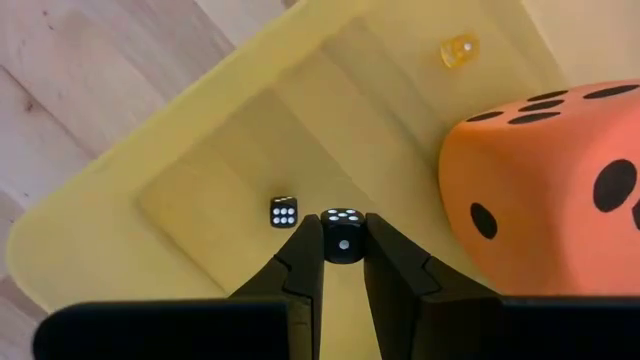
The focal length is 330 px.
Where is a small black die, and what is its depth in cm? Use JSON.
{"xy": [283, 209], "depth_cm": 16.8}
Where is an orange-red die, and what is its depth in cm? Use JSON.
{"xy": [541, 156], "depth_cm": 11.2}
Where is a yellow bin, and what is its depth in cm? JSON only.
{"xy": [316, 119], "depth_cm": 17.3}
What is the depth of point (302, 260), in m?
0.073
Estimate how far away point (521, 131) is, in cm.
12.1
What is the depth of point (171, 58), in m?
0.160
